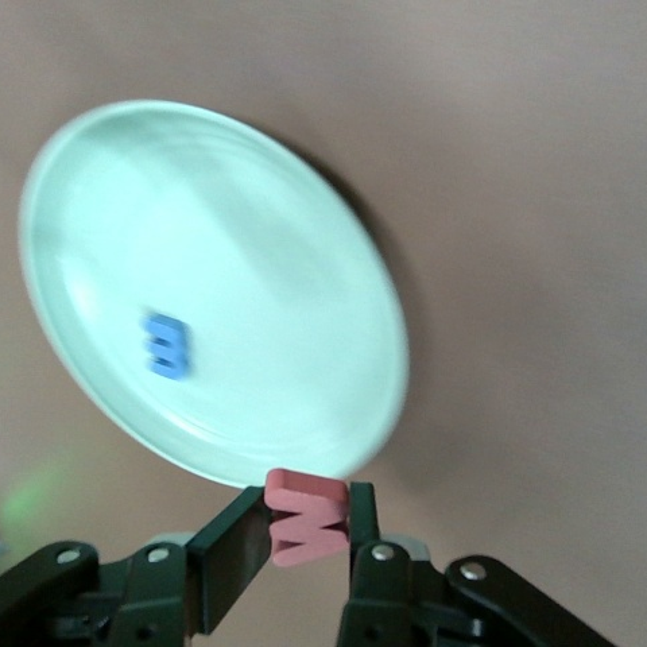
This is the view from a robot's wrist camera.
Q1. From where this photo was taken, how far away is the mint-green plate? Reply in plain English.
A1. The depth is 0.247 metres.

Q2. Grasp planning: width of the mint-green plate? Reply in plain English.
A2. I'd estimate 0.197 metres.

